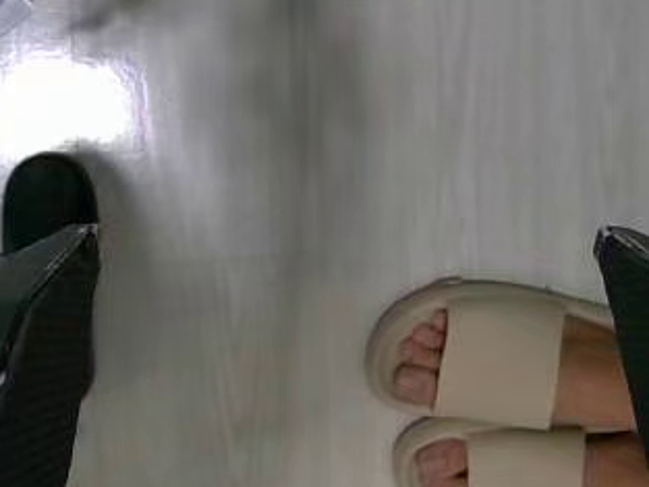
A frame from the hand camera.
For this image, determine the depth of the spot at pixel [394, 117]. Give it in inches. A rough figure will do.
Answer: 26 inches
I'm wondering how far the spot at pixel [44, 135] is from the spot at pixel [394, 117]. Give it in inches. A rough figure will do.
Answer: 11 inches
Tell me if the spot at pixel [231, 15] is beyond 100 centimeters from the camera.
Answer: nope
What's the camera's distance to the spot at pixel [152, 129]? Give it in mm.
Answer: 628 millimeters
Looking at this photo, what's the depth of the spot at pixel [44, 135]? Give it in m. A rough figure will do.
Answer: 0.61 meters
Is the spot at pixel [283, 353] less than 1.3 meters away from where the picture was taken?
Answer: yep
